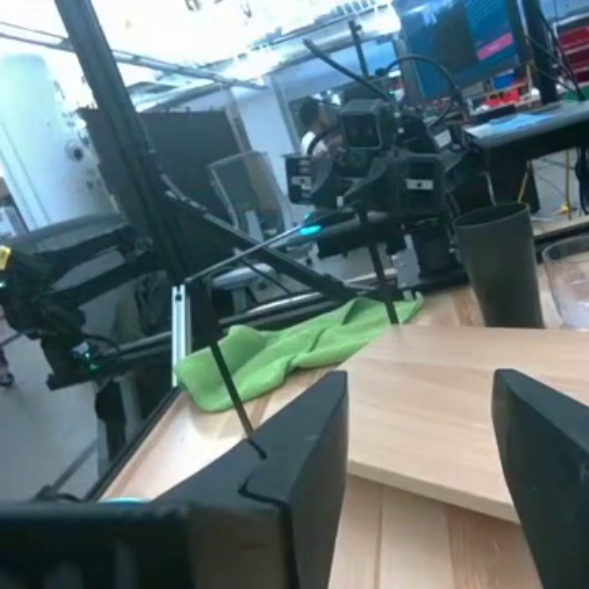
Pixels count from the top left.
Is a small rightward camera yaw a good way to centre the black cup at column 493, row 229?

Yes.

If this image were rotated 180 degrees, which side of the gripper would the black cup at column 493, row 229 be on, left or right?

Left.

